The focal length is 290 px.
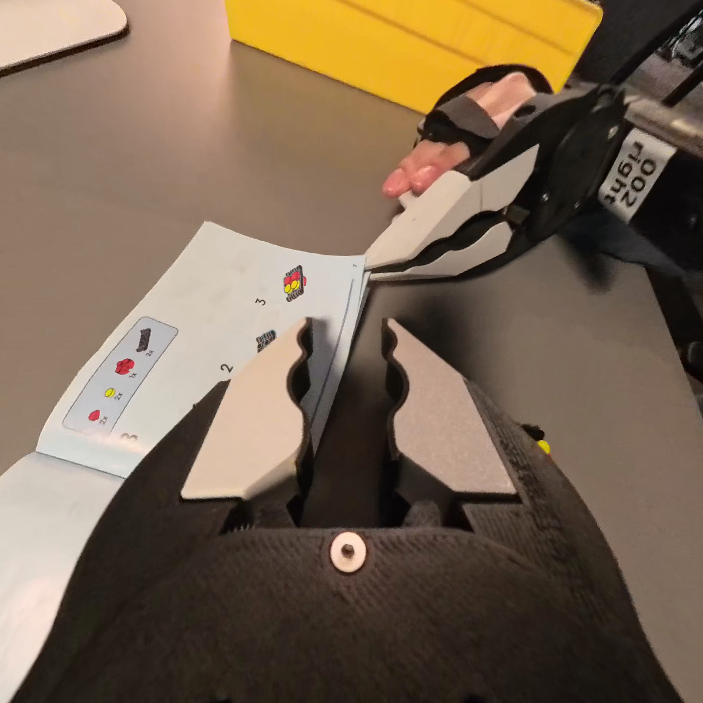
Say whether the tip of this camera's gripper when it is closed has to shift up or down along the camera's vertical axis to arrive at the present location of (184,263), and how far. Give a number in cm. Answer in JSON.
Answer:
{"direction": "up", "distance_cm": 3.2}

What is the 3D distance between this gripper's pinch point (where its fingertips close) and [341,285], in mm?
38

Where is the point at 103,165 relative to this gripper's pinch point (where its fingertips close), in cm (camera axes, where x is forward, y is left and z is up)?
(1.8, 14.4, 9.2)

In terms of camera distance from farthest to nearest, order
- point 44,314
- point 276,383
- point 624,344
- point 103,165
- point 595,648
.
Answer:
point 624,344 → point 103,165 → point 44,314 → point 276,383 → point 595,648

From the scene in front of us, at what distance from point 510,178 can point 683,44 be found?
6267 mm

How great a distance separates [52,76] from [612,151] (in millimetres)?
340

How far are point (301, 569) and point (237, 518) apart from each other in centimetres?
2.0

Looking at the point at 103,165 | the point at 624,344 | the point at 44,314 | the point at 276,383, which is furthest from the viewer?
the point at 624,344

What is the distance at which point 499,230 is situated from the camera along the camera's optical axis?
0.173m

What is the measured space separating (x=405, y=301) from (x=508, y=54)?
0.230 m

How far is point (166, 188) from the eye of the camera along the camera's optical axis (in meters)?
0.176

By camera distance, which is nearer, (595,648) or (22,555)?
(595,648)

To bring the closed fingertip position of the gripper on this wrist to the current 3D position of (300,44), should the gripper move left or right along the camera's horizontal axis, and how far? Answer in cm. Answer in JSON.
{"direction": "left", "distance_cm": 4.3}

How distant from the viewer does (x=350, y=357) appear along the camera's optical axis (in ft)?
0.548

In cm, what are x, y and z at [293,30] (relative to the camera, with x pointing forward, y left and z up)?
(23.9, 4.7, 26.0)

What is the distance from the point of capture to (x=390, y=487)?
14.5 cm

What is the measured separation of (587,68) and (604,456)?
1143 millimetres

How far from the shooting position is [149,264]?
155 mm

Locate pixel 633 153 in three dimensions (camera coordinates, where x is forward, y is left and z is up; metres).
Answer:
(0.159, -0.152, 0.107)

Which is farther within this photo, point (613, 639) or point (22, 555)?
point (22, 555)

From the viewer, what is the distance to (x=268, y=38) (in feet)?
0.804

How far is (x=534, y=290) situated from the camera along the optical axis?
0.767ft

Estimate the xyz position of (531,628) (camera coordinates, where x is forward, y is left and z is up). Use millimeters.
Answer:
(42, -26, -40)

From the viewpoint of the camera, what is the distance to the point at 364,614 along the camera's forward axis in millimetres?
43

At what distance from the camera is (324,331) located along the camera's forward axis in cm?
16.3

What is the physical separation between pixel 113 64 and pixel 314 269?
20.5 centimetres

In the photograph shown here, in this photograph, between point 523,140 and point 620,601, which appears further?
point 523,140
